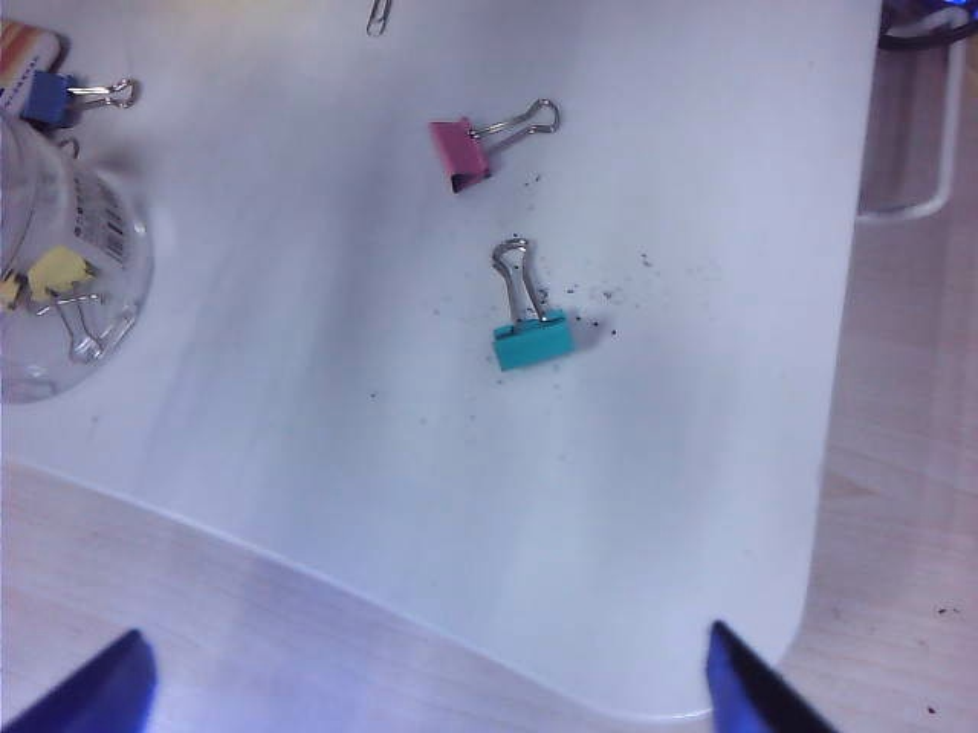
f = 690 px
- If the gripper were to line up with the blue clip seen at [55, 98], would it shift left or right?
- Left, that's it.
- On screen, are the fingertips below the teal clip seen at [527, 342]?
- Yes.
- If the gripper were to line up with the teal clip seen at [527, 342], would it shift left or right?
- Right, that's it.
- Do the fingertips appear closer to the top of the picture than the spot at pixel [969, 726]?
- Yes.
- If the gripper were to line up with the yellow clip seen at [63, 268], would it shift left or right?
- Left, that's it.
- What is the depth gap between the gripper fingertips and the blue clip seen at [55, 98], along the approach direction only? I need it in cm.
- Approximately 26.0cm.
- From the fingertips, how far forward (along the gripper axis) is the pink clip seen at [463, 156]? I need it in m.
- Around 0.200m to go.
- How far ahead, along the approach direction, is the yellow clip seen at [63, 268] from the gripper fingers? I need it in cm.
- It's 16.4cm.
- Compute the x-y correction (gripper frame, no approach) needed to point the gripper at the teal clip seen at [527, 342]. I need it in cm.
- You'd move 1.6cm right and 3.2cm down.
